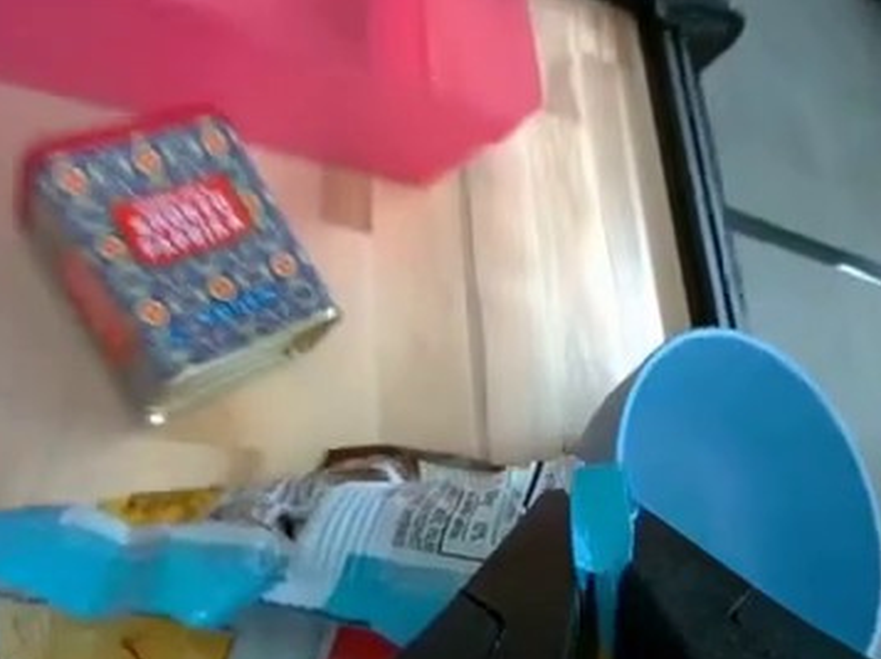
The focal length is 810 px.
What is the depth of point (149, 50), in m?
0.259
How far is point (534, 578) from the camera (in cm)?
7.9
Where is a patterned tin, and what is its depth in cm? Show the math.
Pixel: (181, 260)
Opposite edges: (71, 305), (267, 191)
Span in pixels = √((267 − 71)² + (305 − 191)²) = 227 px
Actual span ≈ 7.0 cm
Distance = focal length × actual span / span in pixels = 810 × 7.0 / 227 = 25.0 cm
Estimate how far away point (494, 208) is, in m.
0.380
